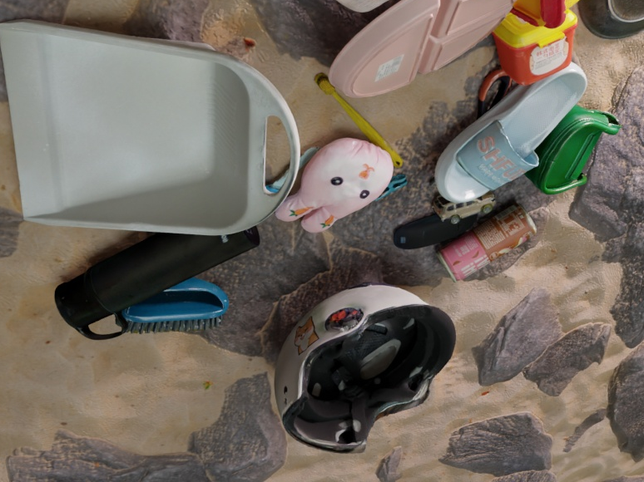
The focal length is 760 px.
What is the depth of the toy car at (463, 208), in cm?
108.8
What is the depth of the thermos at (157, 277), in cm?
91.3
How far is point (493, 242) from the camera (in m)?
1.120
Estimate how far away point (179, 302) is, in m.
0.954
